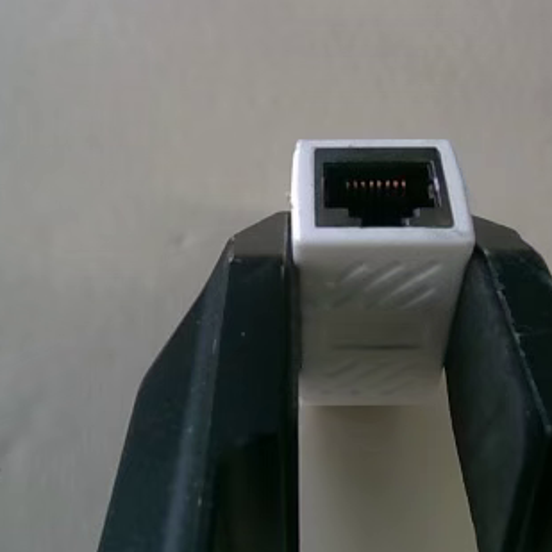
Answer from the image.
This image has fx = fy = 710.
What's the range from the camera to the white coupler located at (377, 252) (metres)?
Estimated at 0.079 metres.
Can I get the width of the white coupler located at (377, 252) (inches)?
Looks like 0.7 inches.
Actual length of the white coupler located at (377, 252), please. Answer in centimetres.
My estimate is 3.6 centimetres.
